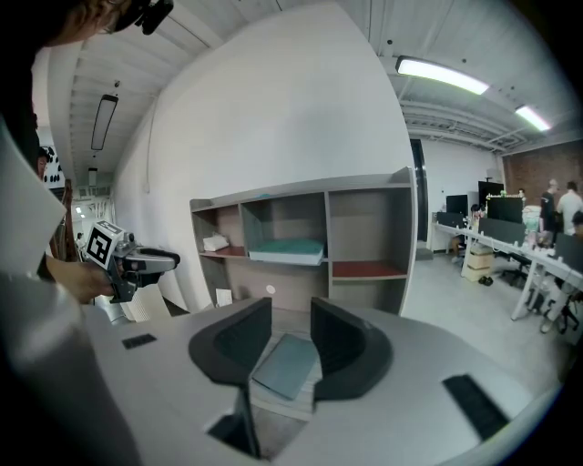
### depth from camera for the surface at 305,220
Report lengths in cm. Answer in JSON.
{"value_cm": 55.4}

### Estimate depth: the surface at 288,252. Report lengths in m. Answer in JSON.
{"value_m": 0.410}

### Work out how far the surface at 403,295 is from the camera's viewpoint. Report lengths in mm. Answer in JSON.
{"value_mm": 362}

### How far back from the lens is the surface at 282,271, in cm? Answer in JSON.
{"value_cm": 63.0}

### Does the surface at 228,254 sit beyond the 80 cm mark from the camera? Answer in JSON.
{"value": false}

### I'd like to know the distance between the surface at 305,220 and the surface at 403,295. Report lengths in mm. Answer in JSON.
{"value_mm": 453}

